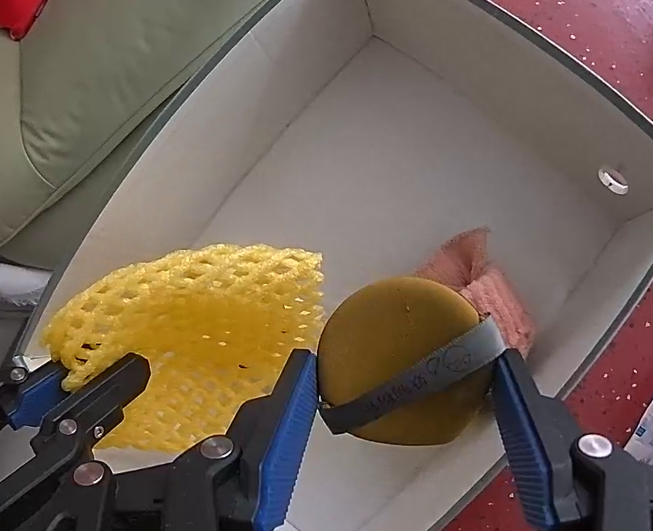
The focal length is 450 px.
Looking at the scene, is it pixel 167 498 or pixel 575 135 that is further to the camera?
pixel 575 135

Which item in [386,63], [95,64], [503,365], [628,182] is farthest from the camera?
[95,64]

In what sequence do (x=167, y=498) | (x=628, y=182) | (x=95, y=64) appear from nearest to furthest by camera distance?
(x=167, y=498)
(x=628, y=182)
(x=95, y=64)

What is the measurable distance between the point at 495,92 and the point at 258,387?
0.18 meters

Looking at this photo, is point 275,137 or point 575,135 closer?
point 575,135

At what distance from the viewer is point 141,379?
0.16 meters

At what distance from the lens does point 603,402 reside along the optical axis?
20.9cm

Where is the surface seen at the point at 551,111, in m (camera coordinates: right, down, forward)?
(0.103, -0.073, 0.181)

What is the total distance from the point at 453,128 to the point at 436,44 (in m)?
0.05

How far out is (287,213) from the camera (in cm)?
26.5

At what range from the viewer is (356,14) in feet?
0.75

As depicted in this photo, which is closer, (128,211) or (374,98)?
(128,211)

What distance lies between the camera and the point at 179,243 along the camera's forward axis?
0.27m

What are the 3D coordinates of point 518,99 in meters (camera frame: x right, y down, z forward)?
(0.094, -0.083, 0.198)

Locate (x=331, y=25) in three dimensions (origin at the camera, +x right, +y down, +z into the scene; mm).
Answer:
(-1, -131, 222)

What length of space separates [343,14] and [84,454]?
0.24 meters

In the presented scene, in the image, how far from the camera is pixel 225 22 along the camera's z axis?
1.551 ft

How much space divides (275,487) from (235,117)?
0.623 ft

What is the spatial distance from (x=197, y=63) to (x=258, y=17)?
1.236 feet

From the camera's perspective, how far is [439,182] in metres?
0.24

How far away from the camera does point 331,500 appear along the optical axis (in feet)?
0.80

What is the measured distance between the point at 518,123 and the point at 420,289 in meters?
0.16

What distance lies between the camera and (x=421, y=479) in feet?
0.72
